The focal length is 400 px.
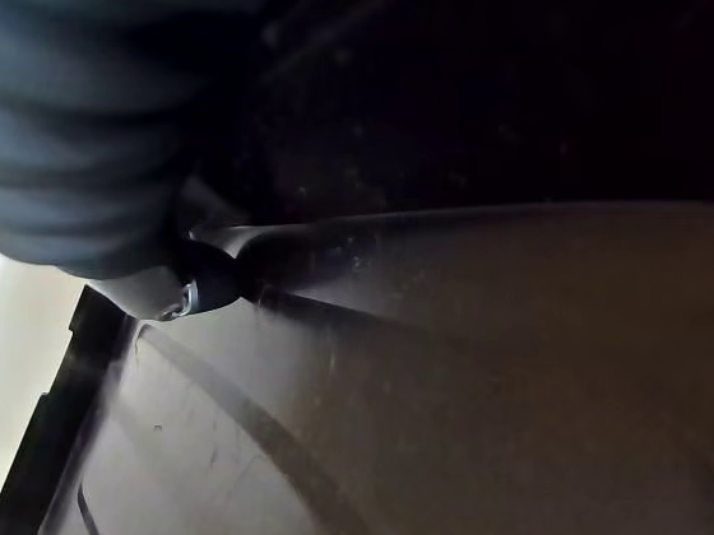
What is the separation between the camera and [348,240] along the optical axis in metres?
0.101

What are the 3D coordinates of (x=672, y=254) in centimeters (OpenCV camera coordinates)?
(4.7, -0.2, 6.1)

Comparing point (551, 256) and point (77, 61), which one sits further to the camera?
point (551, 256)

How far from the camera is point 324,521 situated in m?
0.094

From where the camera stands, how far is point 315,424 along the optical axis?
0.100 metres

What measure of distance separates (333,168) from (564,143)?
4.8 centimetres

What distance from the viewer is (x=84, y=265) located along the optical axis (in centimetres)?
8.4

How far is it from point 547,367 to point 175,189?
0.075 m

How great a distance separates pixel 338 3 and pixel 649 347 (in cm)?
7.4

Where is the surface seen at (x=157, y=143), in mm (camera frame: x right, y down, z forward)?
(-32, -20, 66)

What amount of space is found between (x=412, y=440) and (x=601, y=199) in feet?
0.190

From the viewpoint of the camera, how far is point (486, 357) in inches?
3.01

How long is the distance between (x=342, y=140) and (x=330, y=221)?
2.2 centimetres

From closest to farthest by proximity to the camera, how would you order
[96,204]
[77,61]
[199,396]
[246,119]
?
[77,61]
[96,204]
[246,119]
[199,396]

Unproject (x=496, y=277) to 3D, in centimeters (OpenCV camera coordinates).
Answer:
(2.7, 0.2, 7.8)

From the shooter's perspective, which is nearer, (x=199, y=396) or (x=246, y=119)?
(x=246, y=119)

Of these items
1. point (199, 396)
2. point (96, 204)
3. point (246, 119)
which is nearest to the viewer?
point (96, 204)

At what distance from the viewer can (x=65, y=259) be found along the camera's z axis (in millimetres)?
81

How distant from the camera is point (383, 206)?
0.313 ft

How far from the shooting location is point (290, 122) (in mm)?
94

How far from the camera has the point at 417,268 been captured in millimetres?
89

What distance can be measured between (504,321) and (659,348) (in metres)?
0.024

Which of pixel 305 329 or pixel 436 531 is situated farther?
pixel 305 329
